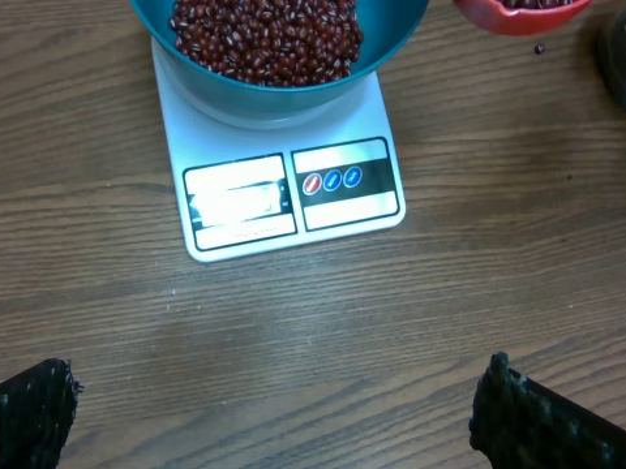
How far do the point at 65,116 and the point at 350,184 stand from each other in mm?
207

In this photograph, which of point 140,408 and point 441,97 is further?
point 441,97

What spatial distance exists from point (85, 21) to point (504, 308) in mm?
374

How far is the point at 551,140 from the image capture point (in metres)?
0.34

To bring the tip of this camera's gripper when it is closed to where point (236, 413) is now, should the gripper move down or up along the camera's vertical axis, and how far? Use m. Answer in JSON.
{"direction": "down", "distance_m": 0.084}

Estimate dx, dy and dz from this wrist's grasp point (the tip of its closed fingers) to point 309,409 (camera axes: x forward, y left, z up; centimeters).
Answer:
(18.8, -0.5, -8.3)

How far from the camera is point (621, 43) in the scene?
12.99 inches

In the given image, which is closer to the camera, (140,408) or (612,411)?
(140,408)

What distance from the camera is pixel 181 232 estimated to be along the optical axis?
11.33 inches

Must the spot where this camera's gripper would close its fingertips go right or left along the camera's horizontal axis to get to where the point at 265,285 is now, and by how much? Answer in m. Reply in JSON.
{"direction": "left", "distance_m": 0.025}

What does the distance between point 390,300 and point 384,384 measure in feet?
0.19

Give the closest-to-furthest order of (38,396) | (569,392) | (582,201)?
(38,396), (569,392), (582,201)

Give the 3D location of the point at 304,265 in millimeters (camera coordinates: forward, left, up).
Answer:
(298, 7, -21)

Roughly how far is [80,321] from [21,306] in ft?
0.13

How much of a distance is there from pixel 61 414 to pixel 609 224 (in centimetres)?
38.3

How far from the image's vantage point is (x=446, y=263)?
315mm

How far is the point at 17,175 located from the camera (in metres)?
0.28

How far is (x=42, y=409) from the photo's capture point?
0.259 ft

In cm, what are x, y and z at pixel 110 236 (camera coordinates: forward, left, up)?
(28.0, 13.9, -0.1)

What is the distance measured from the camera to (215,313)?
0.28m

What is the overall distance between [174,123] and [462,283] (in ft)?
0.76

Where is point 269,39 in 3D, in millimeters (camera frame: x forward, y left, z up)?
(259, 27, 120)

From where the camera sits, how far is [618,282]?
335 millimetres

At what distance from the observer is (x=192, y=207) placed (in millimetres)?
273

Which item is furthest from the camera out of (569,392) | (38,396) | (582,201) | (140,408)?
(582,201)

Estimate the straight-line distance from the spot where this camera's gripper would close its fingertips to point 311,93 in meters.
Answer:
0.16

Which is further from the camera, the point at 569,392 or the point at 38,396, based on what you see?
the point at 569,392
